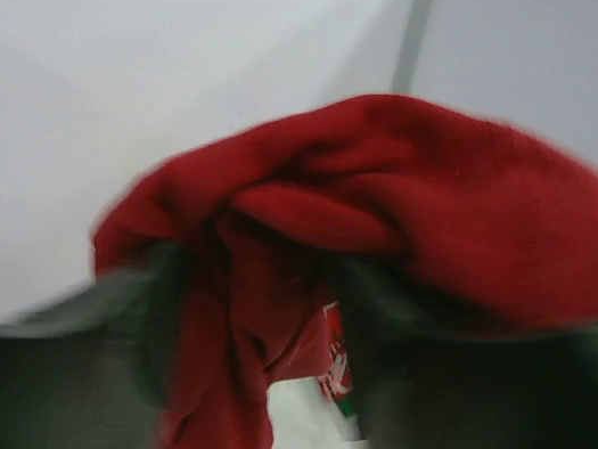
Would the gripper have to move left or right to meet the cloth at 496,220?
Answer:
Right
